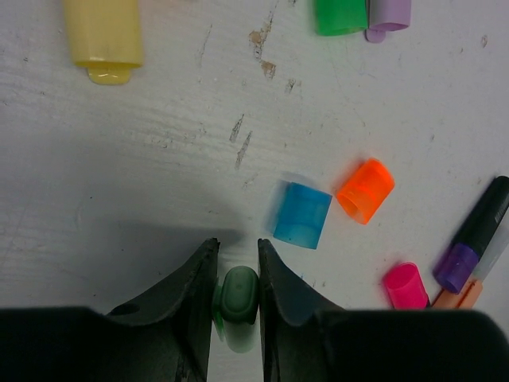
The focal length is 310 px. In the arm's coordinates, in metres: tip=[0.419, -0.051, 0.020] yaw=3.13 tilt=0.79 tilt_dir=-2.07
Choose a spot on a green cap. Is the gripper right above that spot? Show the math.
Green cap: at (339, 17)
Going straight down, the gripper lands at: (234, 238)
Offset right in the picture ≈ 0.050 m
Offset up in the picture ≈ 0.109 m
Picture right, in the arm's axes = (cos(yaw), sin(yaw)) = (cos(3.13), sin(3.13)) = (-1.000, 0.012)
Picture up, in the arm's axes = (-sin(yaw), cos(yaw)) = (-0.012, -1.000)
Move = offset right · picture right + offset up · picture up = 0.050 · (-1.000, 0.012) + 0.109 · (-0.012, -1.000) = (-0.051, -0.108) m
Target = tip + move = (0.419, -0.051) + (-0.051, -0.108) = (0.368, -0.159) m
Length of the move = √((-0.051)² + (-0.108)²) = 0.119 m
Lined up (within 0.02 m)? 0.119 ≥ 0.02, so no
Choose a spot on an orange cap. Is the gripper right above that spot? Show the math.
Orange cap: at (368, 187)
Going straight down, the gripper lands at: (234, 238)
Offset right in the picture ≈ 0.078 m
Offset up in the picture ≈ 0.024 m
Picture right, in the arm's axes = (cos(yaw), sin(yaw)) = (cos(3.13), sin(3.13)) = (-1.000, 0.012)
Picture up, in the arm's axes = (-sin(yaw), cos(yaw)) = (-0.012, -1.000)
Move = offset right · picture right + offset up · picture up = 0.078 · (-1.000, 0.012) + 0.024 · (-0.012, -1.000) = (-0.078, -0.023) m
Target = tip + move = (0.419, -0.051) + (-0.078, -0.023) = (0.341, -0.074) m
Length of the move = √((-0.078)² + (-0.023)²) = 0.081 m
Lined up (within 0.02 m)? 0.081 ≥ 0.02, so no
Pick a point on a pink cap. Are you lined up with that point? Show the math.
Pink cap: at (402, 282)
Going straight down, the gripper lands at: (234, 238)
Offset right in the picture ≈ 0.117 m
Offset up in the picture ≈ -0.043 m
Picture right, in the arm's axes = (cos(yaw), sin(yaw)) = (cos(3.13), sin(3.13)) = (-1.000, 0.012)
Picture up, in the arm's axes = (-sin(yaw), cos(yaw)) = (-0.012, -1.000)
Move = offset right · picture right + offset up · picture up = 0.117 · (-1.000, 0.012) + (-0.043) · (-0.012, -1.000) = (-0.116, 0.044) m
Target = tip + move = (0.419, -0.051) + (-0.116, 0.044) = (0.303, -0.007) m
Length of the move = √((-0.116)² + 0.044²) = 0.124 m
Lined up (within 0.02 m)? 0.124 ≥ 0.02, so no
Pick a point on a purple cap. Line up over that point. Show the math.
Purple cap: at (453, 270)
Going straight down, the gripper lands at: (234, 238)
Offset right in the picture ≈ 0.175 m
Offset up in the picture ≈ -0.046 m
Picture right, in the arm's axes = (cos(yaw), sin(yaw)) = (cos(3.13), sin(3.13)) = (-1.000, 0.012)
Picture up, in the arm's axes = (-sin(yaw), cos(yaw)) = (-0.012, -1.000)
Move = offset right · picture right + offset up · picture up = 0.175 · (-1.000, 0.012) + (-0.046) · (-0.012, -1.000) = (-0.174, 0.048) m
Target = tip + move = (0.419, -0.051) + (-0.174, 0.048) = (0.245, -0.003) m
Length of the move = √((-0.174)² + 0.048²) = 0.180 m
Already lined up (within 0.02 m)? 0.180 ≥ 0.02, so no
